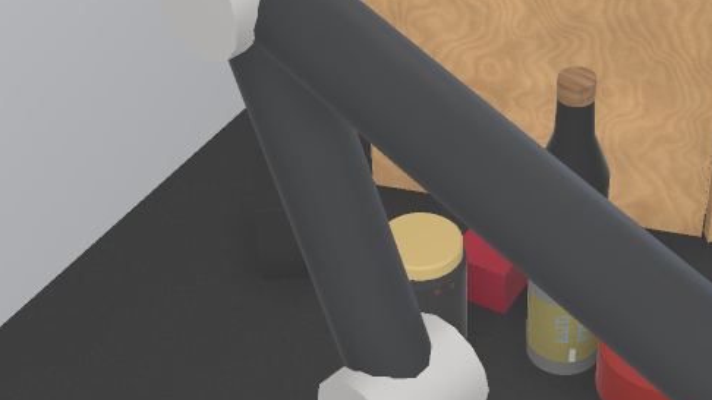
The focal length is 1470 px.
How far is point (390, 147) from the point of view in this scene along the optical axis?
0.798 metres

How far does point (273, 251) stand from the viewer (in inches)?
50.72

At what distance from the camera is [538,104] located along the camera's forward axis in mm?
1289

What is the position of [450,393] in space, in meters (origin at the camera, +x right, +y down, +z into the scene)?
(0.061, 0.125, 0.954)

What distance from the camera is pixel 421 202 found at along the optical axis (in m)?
1.383

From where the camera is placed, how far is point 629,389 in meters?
1.140

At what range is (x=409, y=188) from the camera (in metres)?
1.397

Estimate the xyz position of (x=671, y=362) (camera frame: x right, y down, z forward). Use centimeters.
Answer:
(15.4, 7.9, 72.3)

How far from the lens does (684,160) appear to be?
4.196ft

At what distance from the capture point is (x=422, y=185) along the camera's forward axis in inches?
31.41

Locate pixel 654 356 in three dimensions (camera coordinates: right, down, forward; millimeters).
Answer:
(146, 77, 729)

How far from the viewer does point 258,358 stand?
1239 millimetres
